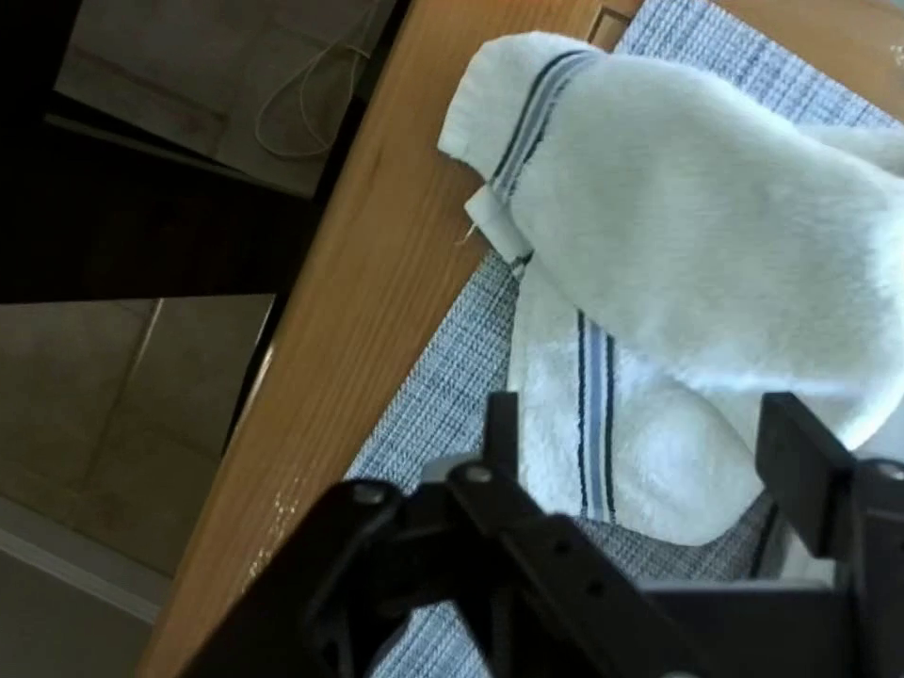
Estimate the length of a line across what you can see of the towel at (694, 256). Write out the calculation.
Actual span ≈ 20.2 cm
Edge pixels: (628, 529), (736, 87)
Span in the image = √((736 - 628)² + (529 - 87)²) = 455 px
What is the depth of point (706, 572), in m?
0.342
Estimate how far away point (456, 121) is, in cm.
31.6
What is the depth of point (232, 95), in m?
0.964
